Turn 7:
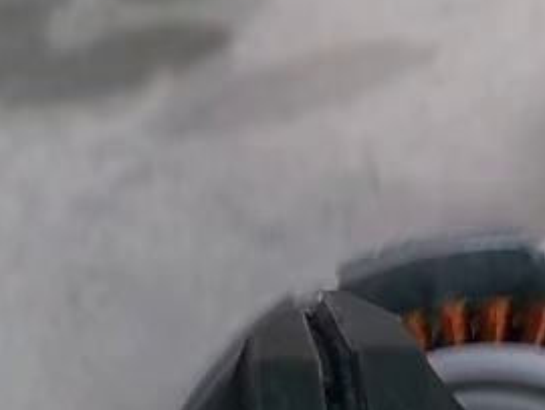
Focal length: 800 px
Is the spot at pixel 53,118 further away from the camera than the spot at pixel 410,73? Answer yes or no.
yes
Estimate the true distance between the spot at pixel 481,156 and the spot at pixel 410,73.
about 3 centimeters
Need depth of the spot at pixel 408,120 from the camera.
about 18 centimeters
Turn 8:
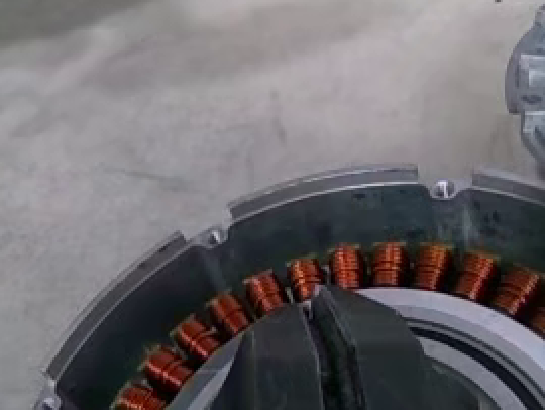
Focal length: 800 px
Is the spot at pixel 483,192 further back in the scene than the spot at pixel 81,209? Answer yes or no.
no
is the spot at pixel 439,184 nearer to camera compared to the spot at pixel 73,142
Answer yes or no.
yes
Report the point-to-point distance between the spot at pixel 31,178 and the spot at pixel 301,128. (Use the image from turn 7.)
about 7 centimeters
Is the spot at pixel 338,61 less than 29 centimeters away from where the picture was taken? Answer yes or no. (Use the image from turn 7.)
yes
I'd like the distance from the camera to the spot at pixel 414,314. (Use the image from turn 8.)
about 11 centimeters
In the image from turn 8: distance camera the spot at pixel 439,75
about 17 centimeters
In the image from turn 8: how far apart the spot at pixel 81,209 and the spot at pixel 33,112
about 4 centimeters
